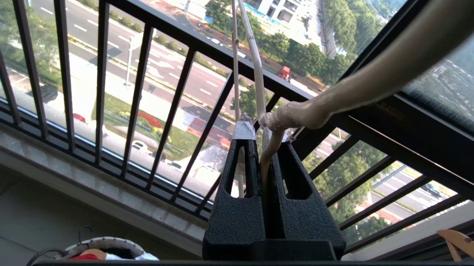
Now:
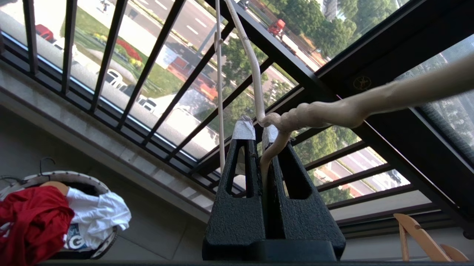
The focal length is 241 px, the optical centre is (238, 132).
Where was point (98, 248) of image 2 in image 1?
out of view
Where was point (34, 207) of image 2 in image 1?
out of view
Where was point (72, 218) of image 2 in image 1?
out of view
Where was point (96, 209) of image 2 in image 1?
out of view
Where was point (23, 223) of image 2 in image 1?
out of view
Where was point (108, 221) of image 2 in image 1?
out of view
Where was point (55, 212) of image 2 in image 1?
out of view
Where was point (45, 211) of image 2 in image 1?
out of view
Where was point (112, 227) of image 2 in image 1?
out of view
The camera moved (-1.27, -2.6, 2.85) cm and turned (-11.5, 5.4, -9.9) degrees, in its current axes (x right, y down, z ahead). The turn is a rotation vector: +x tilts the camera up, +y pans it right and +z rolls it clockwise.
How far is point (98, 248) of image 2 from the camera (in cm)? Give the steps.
In image 1: out of view, so can't triangulate
Depth ~ 83.2 cm
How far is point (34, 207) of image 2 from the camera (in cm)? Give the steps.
In image 1: out of view, so can't triangulate
Depth ~ 73.1 cm
